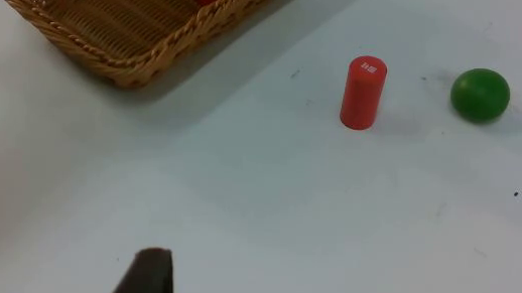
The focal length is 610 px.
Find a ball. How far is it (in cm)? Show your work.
Location: (480, 94)
Endpoints: (480, 68), (480, 122)
Span in the image = 122 − 68 = 54 px
Physical span ≈ 4.4 cm
Distance = focal length × physical span / span in the image = 610 × 4.4 / 54 = 49.7 cm
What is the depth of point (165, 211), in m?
0.470
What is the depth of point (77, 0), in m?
0.629
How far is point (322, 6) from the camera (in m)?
0.631
